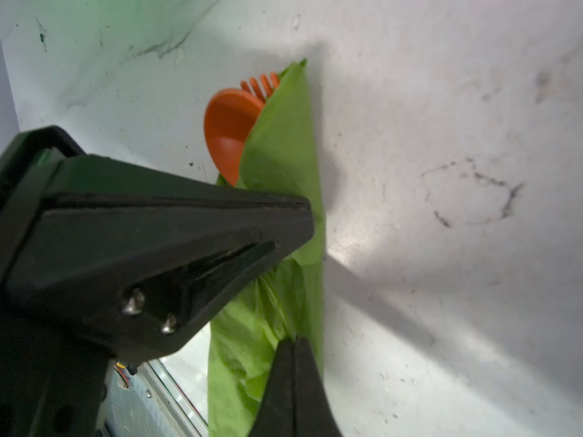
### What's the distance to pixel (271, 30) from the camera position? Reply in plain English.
Seen from the camera, pixel (271, 30) lies at a depth of 96mm.

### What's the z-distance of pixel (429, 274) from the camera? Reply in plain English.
Pixel (429, 274) has a depth from the camera of 88mm.

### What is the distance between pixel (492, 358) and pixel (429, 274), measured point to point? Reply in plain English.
The segment joining pixel (492, 358) and pixel (429, 274) has a length of 32mm.

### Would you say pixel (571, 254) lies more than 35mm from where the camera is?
Yes

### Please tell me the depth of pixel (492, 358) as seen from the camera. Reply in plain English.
The depth of pixel (492, 358) is 83mm.

